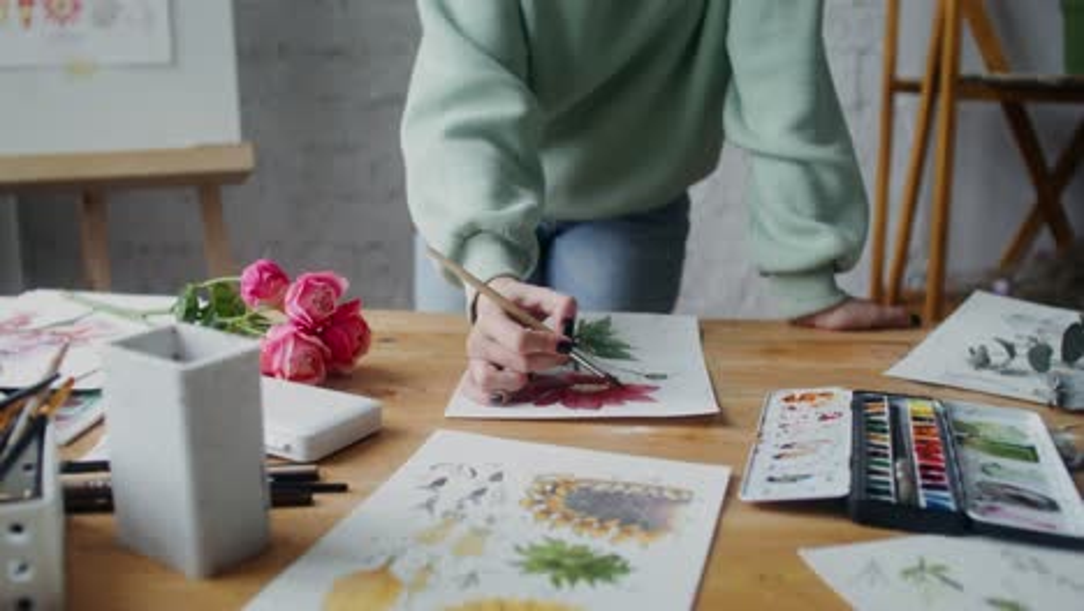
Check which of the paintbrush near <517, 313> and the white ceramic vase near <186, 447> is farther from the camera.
That's the paintbrush.
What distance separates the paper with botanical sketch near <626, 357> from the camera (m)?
Around 1.498 m.
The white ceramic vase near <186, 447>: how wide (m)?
Somewhere near 0.108 m.
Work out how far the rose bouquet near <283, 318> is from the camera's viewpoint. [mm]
It's 1552 mm away.
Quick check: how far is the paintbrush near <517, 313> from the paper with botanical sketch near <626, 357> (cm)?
About 13.7 cm.
